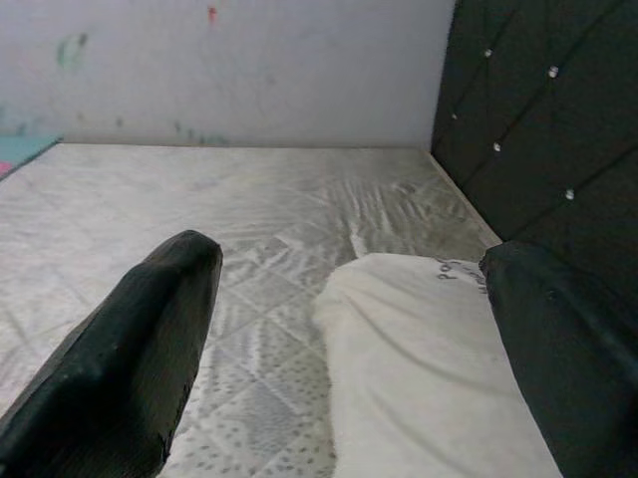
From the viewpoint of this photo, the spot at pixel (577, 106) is 69 cm away.
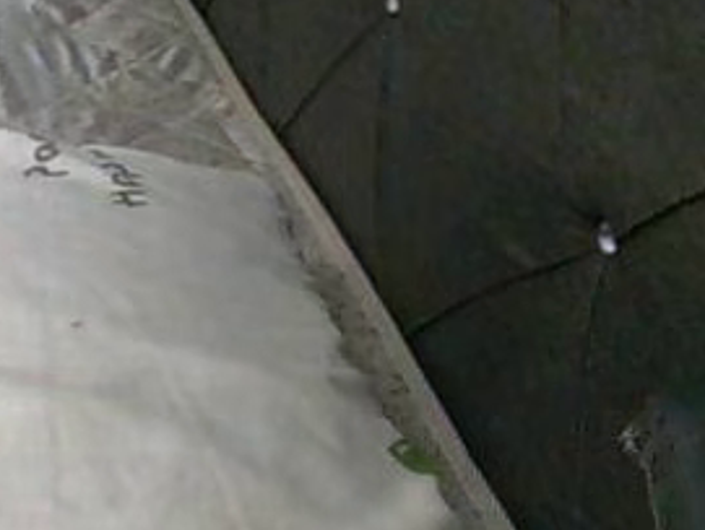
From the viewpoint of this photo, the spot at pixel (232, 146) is 96 cm away.
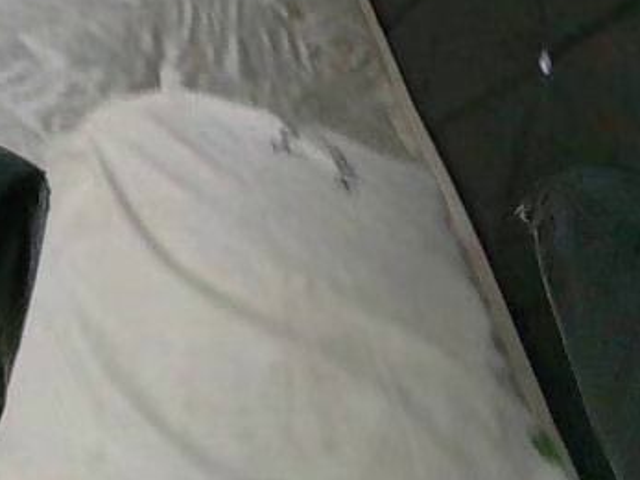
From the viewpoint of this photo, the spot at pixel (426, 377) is 42 cm away.
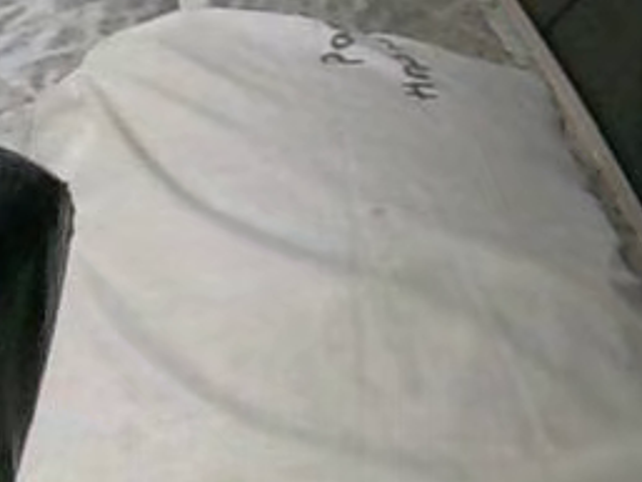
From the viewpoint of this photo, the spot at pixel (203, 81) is 56 cm away.
